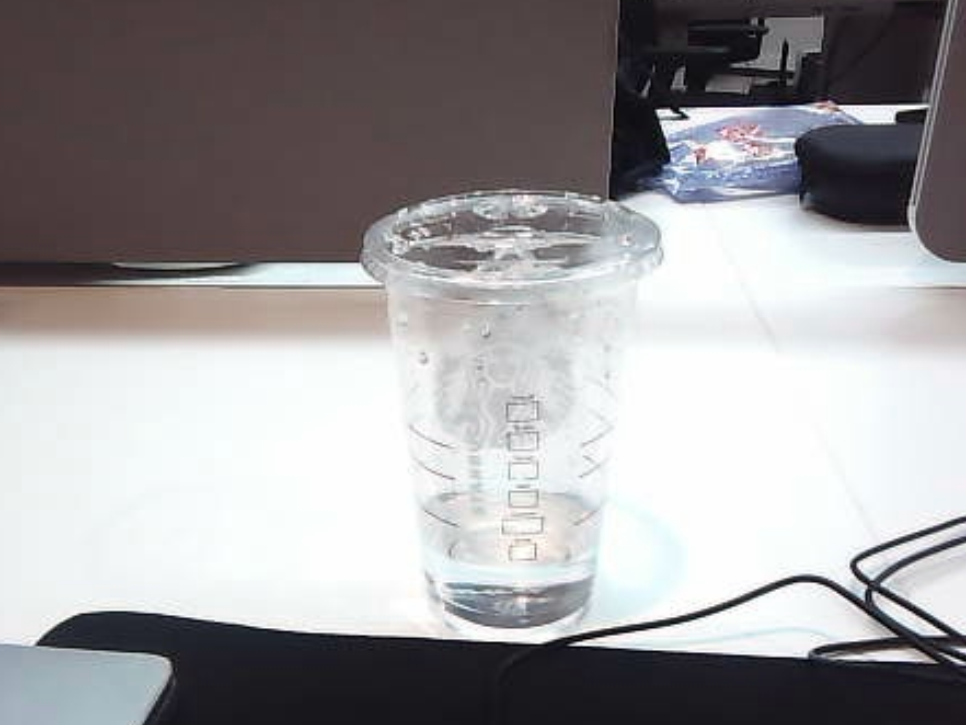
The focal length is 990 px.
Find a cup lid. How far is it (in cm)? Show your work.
Pixel: (483, 239)
Endpoints: (364, 239), (658, 239)
Size in the image = 658 - 364 = 294 px
Real size ≈ 9.3 cm
Distance from the camera = focal length * real size / size in the image = 990 * 9.3 / 294 = 31.3 cm
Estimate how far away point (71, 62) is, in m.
0.67
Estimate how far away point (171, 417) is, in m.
0.55
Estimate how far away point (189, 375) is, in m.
0.60
